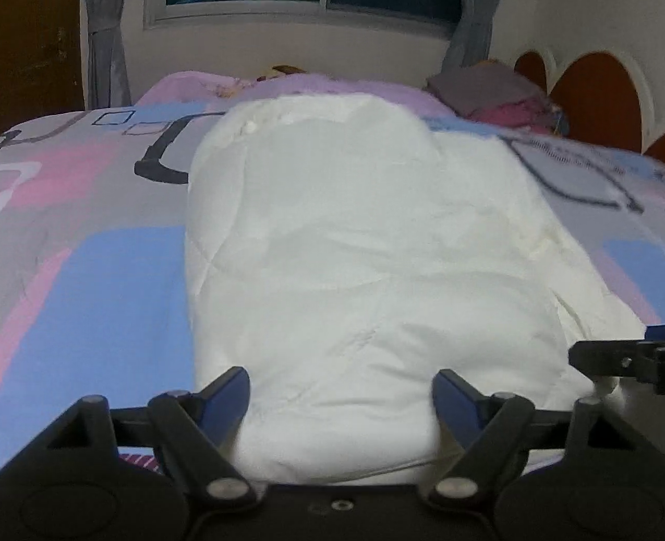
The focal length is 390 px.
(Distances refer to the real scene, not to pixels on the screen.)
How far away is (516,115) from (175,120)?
55.15 inches

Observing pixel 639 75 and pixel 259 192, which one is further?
pixel 639 75

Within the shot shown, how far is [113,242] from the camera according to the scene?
0.889ft

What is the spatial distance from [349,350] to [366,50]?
1977 millimetres

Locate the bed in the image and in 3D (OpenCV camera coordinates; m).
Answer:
[65, 296], at (-0.179, 0.016, 0.218)

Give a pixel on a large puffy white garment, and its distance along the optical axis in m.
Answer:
(363, 265), 0.180 m

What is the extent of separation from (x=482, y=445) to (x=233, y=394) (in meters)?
0.08

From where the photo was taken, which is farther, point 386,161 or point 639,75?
point 639,75

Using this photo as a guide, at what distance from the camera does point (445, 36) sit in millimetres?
1774

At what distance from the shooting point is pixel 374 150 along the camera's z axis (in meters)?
0.23

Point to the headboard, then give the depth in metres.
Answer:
[598, 98], 1.310 metres

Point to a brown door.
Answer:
(19, 36)

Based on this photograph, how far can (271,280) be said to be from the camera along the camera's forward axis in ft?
0.59

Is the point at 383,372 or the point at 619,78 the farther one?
the point at 619,78

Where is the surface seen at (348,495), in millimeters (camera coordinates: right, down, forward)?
(2, 39, 59)

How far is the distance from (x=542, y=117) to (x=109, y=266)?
1.70 meters

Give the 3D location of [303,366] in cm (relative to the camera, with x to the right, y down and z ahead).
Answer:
(-1.1, 3.7, 14.8)

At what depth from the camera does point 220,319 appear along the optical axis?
173 mm

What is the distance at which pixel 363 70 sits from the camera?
181.1cm

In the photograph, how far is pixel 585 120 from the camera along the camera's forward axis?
1402 millimetres

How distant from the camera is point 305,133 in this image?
0.24 m
